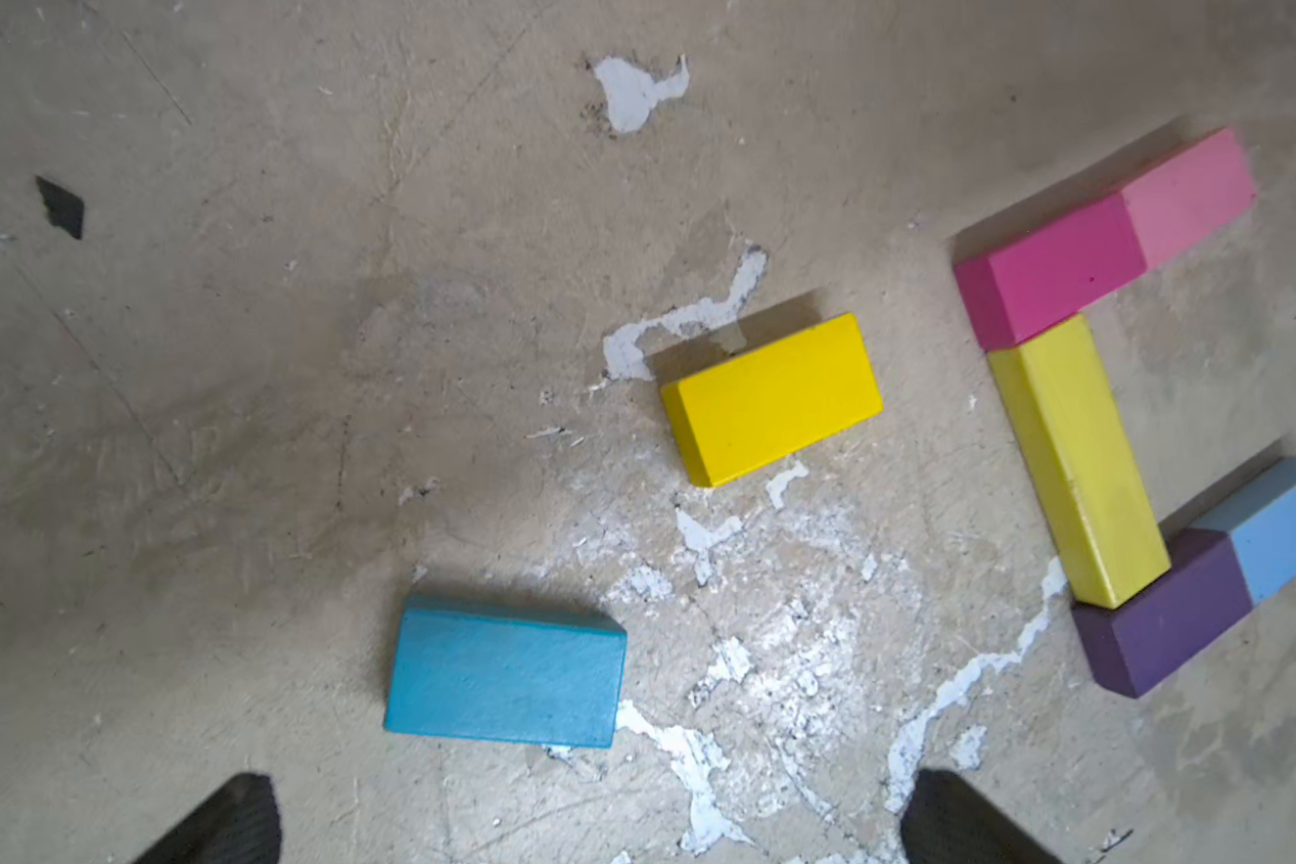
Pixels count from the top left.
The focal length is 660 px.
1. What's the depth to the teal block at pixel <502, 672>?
Roughly 16.8cm from the viewpoint.
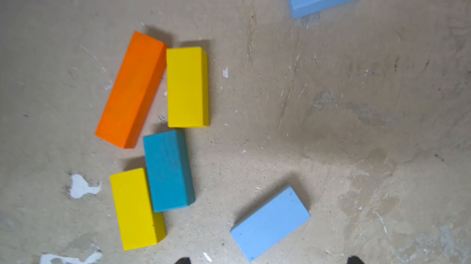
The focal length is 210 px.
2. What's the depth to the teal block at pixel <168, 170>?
Roughly 17.2cm from the viewpoint.
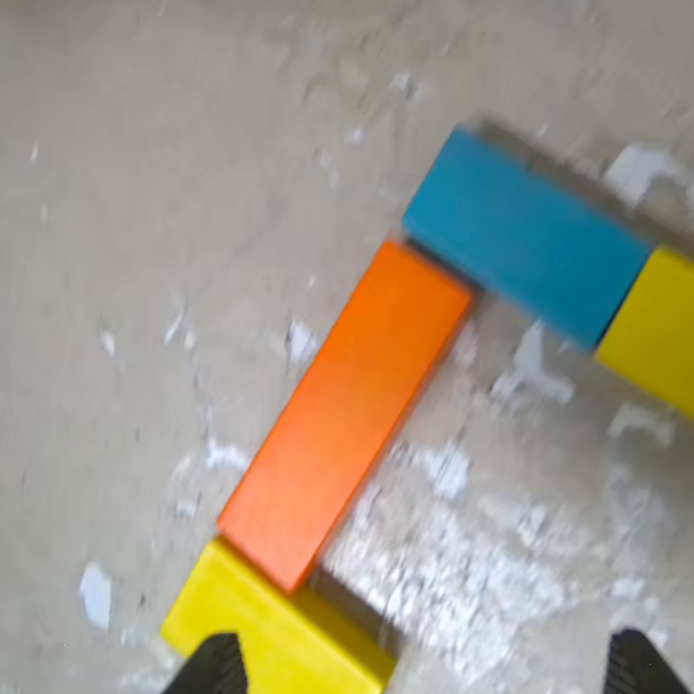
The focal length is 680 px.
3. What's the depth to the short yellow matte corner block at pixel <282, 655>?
Roughly 18.0cm from the viewpoint.
